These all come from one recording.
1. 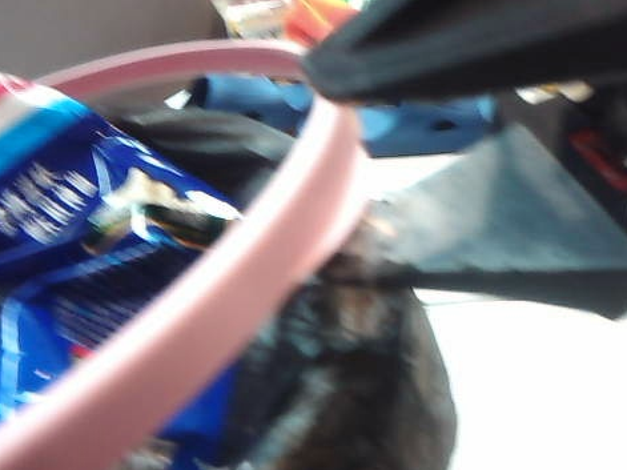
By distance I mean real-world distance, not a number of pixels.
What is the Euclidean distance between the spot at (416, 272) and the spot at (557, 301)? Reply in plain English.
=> Straight-line distance, the spot at (416, 272) to the spot at (557, 301): 3.7 cm.
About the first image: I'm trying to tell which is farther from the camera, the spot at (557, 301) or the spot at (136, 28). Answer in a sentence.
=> Ranking the spot at (557, 301) and the spot at (136, 28) by depth, the farther comes out as the spot at (136, 28).
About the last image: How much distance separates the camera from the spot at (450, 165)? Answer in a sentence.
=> Measured from the camera, the spot at (450, 165) is 14.1 cm away.
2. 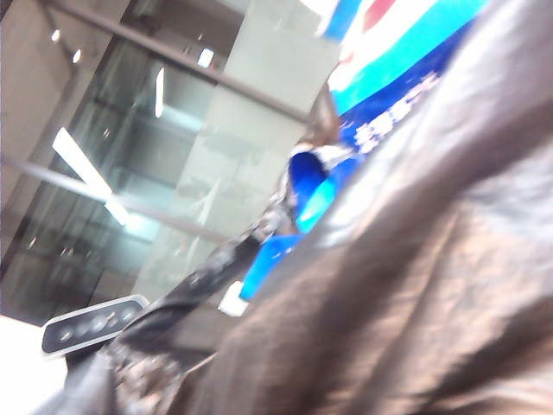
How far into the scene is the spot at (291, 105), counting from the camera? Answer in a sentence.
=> The z-distance from the camera to the spot at (291, 105) is 290.4 cm.
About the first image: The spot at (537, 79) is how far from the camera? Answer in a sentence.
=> Looking through the camera, the spot at (537, 79) is about 8.4 cm away.
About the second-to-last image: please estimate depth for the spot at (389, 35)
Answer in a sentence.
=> The range from the camera to the spot at (389, 35) is 9.0 cm.
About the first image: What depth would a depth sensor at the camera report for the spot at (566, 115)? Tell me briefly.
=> The depth of the spot at (566, 115) is 15.7 cm.
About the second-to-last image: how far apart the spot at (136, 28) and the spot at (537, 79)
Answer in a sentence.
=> Measured in 3D, the distance from the spot at (136, 28) to the spot at (537, 79) is 83.4 cm.
